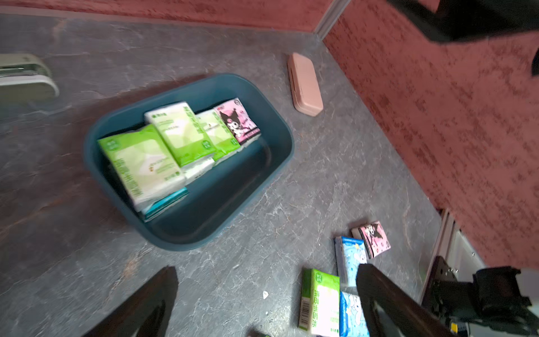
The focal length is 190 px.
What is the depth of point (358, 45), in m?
0.655
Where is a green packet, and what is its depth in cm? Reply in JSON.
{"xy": [186, 138], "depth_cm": 23.1}
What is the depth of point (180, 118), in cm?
23.8
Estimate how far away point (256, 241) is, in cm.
28.6
